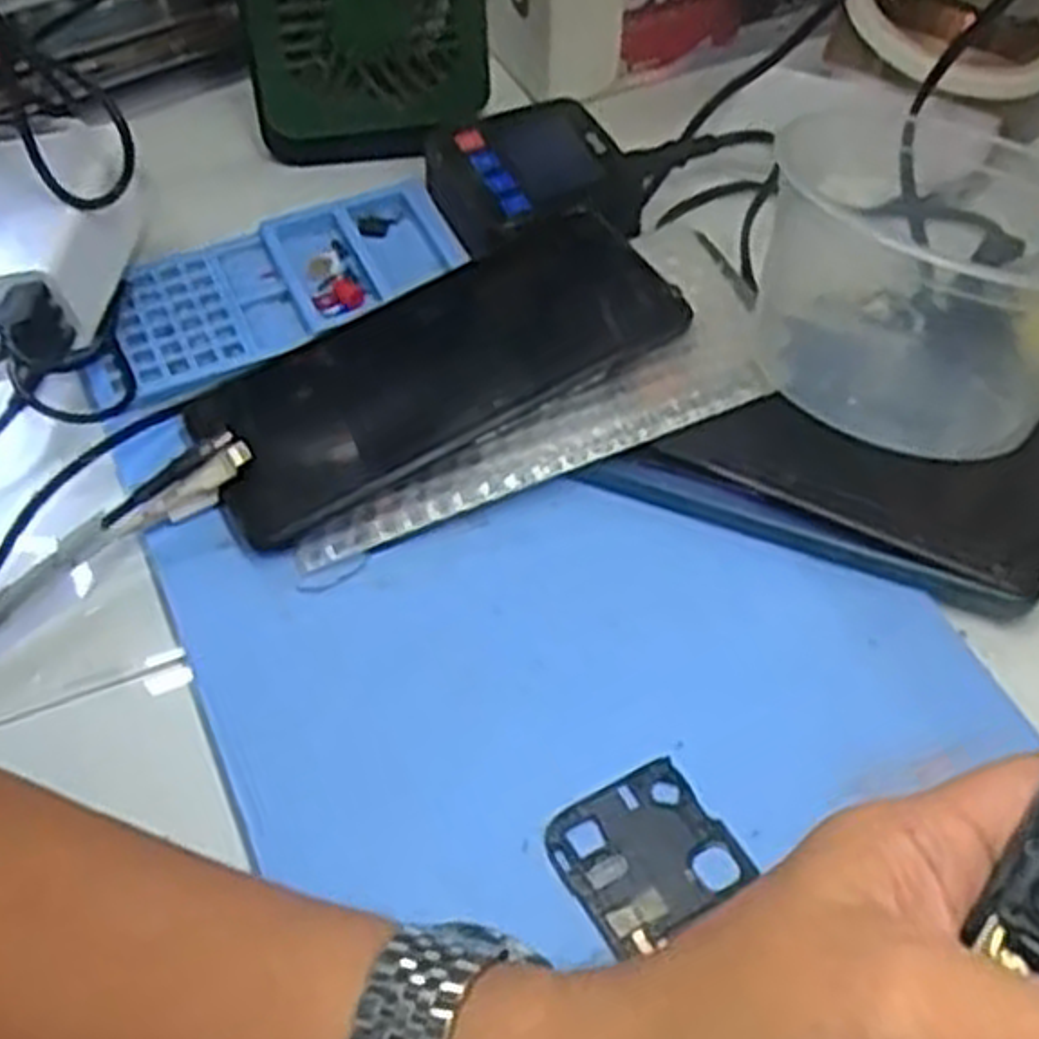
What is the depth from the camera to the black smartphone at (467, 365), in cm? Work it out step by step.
Edge pixels: (218, 505), (656, 269)
Real size across the line of sight ≈ 17.2 cm
Size in the image = √((656 - 218)² + (505 - 269)²) = 498 px
Focal length ≈ 1310 px
Distance = focal length × real size / size in the image = 1310 × 17.2 / 498 = 45.2 cm
